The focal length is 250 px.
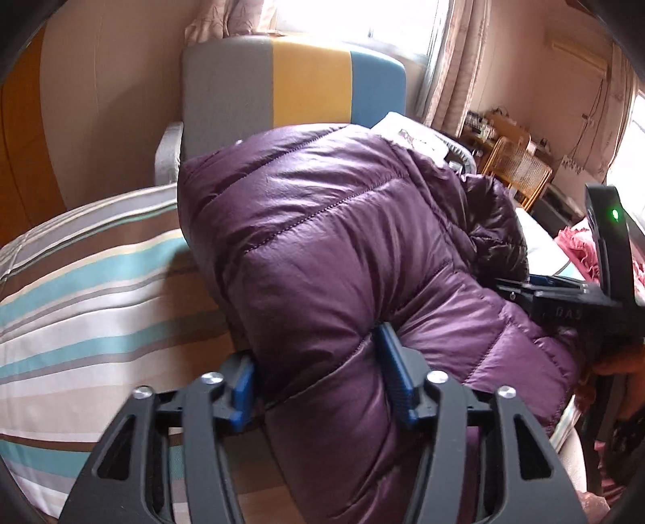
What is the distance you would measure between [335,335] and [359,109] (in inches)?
47.65

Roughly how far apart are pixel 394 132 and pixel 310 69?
1.477 feet

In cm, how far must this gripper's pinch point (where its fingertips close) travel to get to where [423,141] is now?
97.8

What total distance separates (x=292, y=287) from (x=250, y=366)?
3.6 centimetres

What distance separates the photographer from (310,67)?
2.593 ft

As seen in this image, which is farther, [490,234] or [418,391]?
[490,234]

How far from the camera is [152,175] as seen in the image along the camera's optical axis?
1.002 metres

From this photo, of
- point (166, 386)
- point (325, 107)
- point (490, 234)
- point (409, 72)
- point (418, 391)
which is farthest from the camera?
point (409, 72)

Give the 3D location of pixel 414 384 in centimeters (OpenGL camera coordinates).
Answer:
(3.1, -3.9, -7.3)

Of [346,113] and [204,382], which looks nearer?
[204,382]

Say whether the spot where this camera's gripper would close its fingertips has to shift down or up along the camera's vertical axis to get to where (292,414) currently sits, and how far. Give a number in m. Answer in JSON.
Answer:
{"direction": "down", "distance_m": 0.024}

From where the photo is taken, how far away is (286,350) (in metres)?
0.088

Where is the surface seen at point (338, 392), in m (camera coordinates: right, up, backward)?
(0.006, -0.046, -0.085)

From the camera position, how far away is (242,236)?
99 mm

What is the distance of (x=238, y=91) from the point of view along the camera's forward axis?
0.739 meters

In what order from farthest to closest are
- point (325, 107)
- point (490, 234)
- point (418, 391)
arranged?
point (325, 107) → point (490, 234) → point (418, 391)

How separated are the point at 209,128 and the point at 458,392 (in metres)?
1.029

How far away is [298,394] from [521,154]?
69.07 inches

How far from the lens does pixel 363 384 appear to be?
9.0 centimetres

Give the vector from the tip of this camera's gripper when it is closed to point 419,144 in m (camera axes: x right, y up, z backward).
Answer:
(0.375, 0.508, -0.686)

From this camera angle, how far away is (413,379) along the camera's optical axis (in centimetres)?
7.6

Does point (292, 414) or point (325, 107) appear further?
point (325, 107)

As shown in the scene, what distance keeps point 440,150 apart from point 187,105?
1032mm

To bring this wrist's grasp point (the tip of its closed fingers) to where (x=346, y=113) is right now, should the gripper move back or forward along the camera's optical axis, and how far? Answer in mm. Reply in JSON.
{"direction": "forward", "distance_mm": 857}

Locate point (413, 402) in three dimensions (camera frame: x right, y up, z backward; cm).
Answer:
(3.0, -4.3, -6.8)

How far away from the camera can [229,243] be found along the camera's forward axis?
0.332 ft

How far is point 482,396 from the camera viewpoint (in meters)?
0.067
